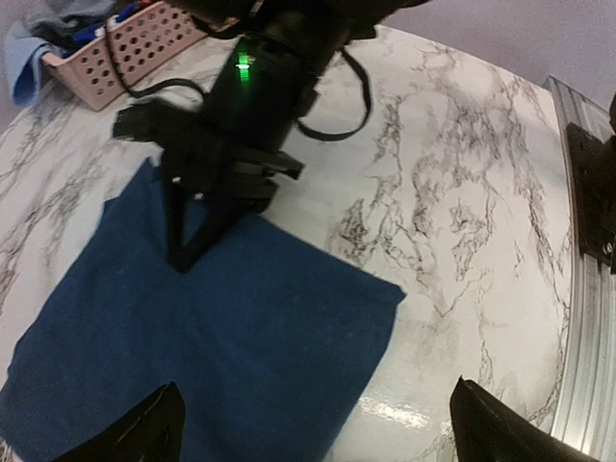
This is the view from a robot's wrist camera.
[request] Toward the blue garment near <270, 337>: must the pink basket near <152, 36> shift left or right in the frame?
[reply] Right
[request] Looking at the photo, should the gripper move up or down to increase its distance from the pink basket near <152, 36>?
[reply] Down
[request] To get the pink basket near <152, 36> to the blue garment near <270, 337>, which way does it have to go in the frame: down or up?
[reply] Down
